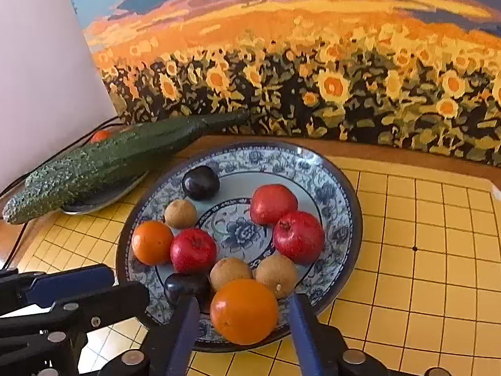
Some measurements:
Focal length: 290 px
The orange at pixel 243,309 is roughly 3.3 centimetres across.
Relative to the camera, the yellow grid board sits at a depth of 14.9 centimetres.
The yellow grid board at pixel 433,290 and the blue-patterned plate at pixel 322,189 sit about 10.5 centimetres from each other.
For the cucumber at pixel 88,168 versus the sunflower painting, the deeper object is the cucumber.
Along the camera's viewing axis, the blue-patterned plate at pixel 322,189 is 20.6 centimetres out.
